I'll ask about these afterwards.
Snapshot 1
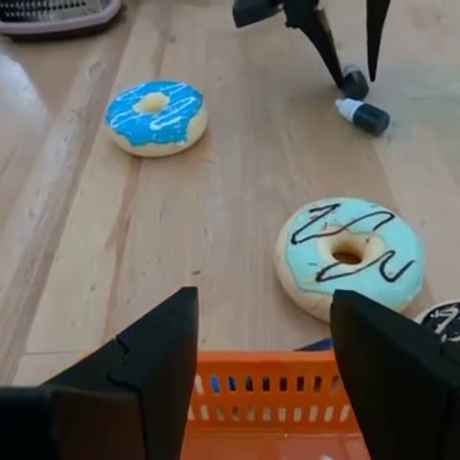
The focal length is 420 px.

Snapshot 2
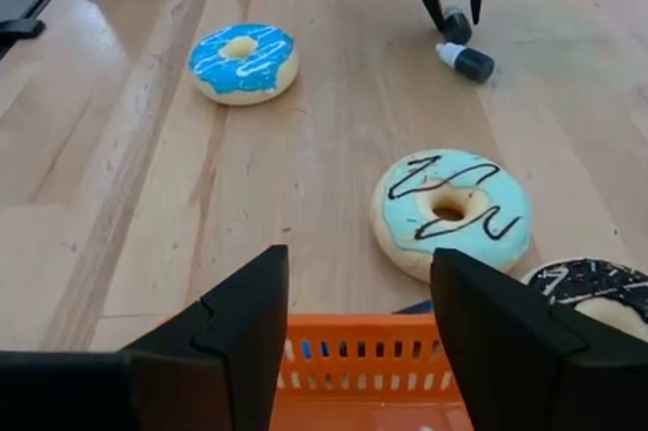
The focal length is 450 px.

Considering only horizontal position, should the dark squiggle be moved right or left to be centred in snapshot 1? left
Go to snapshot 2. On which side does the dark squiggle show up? right
